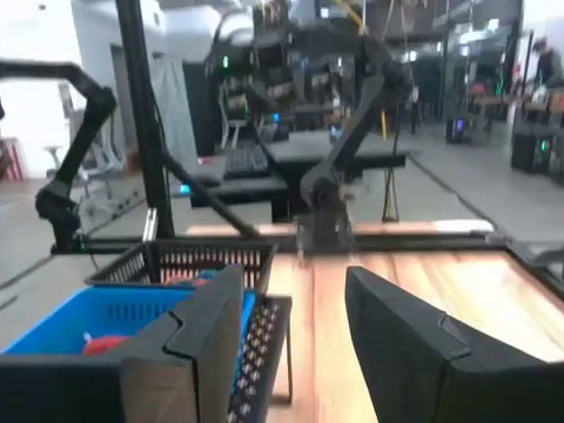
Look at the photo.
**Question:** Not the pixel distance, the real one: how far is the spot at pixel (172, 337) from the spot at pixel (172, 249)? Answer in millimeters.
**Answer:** 416

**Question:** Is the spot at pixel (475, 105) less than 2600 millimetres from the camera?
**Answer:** nope

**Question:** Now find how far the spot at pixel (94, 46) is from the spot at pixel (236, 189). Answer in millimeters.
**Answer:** 4811

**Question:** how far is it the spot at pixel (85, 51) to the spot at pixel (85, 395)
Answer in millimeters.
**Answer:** 5672

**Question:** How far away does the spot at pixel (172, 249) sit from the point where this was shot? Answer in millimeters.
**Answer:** 461

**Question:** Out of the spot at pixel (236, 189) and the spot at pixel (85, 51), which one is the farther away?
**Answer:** spot at pixel (85, 51)

